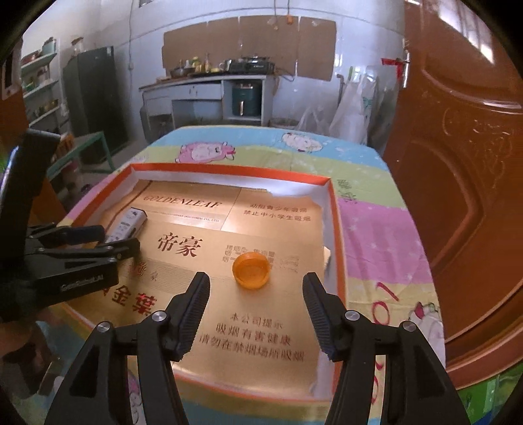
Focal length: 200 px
Query: How much is the width of the orange cap, in centimeters? Tell me briefly.
Result: The real-world width of the orange cap is close to 3cm.
